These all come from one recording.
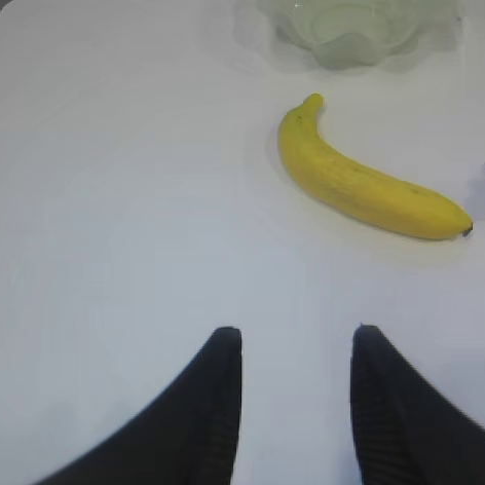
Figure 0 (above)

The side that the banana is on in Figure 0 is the right.
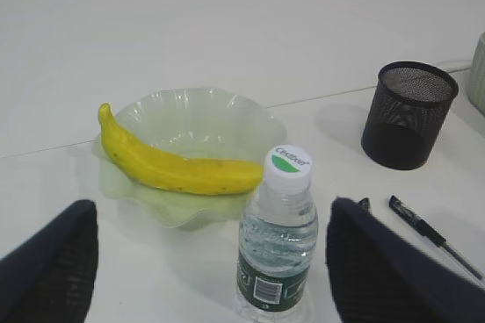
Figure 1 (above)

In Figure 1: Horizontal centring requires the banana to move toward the right.
